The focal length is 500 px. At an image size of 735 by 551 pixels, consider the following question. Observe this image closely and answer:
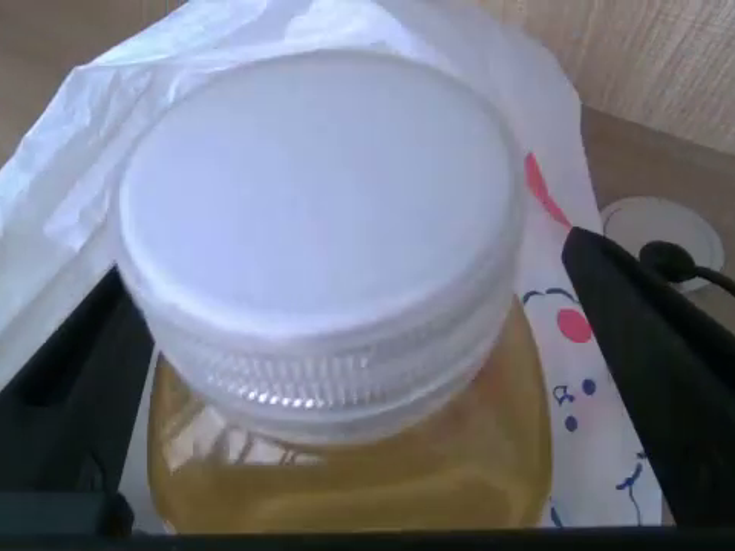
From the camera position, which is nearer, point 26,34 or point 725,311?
point 725,311

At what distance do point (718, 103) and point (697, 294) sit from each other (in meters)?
0.106

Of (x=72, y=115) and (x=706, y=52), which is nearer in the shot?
(x=72, y=115)

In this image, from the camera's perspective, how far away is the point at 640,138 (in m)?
0.304

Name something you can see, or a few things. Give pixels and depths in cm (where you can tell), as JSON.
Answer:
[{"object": "white cap", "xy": [320, 228]}, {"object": "bottle", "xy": [345, 444]}, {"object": "round grommet", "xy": [699, 230], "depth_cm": 26.3}]

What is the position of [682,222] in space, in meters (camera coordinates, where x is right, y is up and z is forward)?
(0.159, 0.027, 0.266)

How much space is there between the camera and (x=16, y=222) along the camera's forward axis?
191 millimetres

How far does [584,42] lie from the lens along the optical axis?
288mm

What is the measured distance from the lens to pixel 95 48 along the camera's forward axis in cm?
38.0

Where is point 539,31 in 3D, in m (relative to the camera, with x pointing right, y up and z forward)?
(0.100, 0.142, 0.298)

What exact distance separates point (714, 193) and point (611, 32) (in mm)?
102

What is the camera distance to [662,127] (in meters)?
0.295

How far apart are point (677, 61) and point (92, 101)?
28.5cm

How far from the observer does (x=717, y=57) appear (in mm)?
260

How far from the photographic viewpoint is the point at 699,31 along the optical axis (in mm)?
257

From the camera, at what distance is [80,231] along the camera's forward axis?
0.209 metres

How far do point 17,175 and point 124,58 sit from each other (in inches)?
2.58
